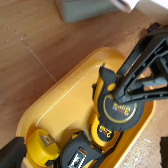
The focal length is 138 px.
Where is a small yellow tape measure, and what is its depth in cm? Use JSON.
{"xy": [40, 147], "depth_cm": 21.6}
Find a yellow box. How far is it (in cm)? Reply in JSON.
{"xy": [68, 99], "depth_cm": 30.4}
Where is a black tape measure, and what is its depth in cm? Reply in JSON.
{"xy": [78, 155], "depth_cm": 24.1}
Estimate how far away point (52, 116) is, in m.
0.287
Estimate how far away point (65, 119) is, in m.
0.290
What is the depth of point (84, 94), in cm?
31.4
